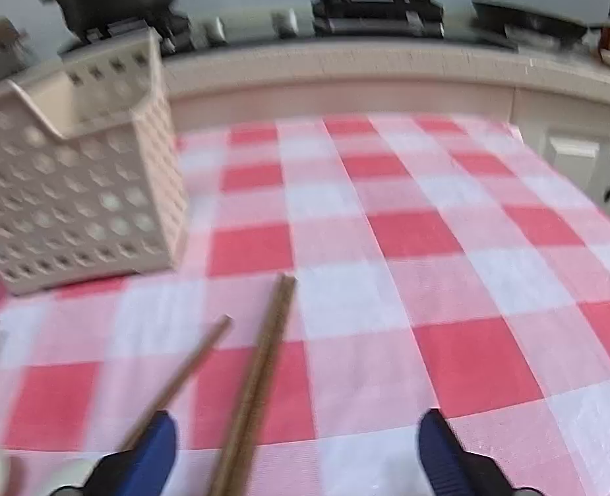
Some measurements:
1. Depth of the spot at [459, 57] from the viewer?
45.5 centimeters
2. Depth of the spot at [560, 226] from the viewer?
28.5 centimeters
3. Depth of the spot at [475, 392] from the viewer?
17.1 centimeters
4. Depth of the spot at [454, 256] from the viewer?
25.6 centimeters
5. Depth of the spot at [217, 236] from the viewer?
29.1 centimeters
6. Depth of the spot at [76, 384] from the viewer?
18.6 centimeters
